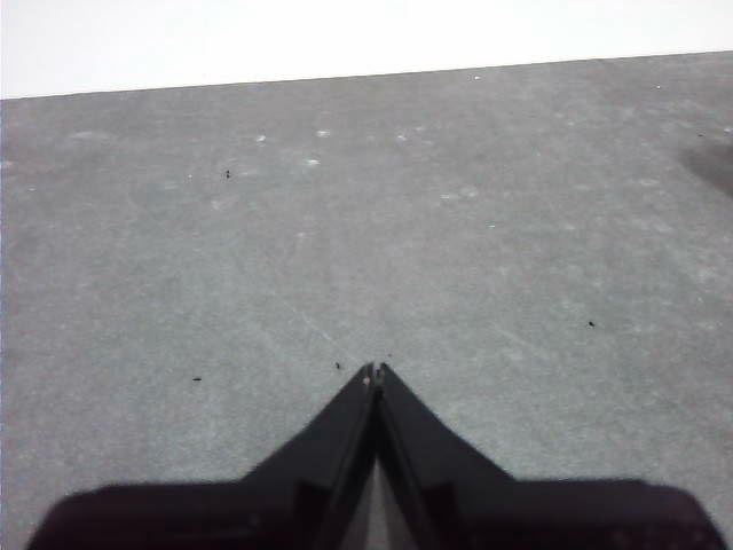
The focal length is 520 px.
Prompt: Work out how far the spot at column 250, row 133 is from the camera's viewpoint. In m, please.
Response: approx. 0.541 m

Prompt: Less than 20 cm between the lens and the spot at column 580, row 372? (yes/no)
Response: no

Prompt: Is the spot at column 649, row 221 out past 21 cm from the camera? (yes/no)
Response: yes

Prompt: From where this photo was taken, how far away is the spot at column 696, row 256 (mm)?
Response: approx. 350 mm

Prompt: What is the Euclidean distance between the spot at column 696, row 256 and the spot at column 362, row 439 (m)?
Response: approx. 0.332 m

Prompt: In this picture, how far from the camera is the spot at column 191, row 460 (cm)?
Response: approx. 23.1 cm

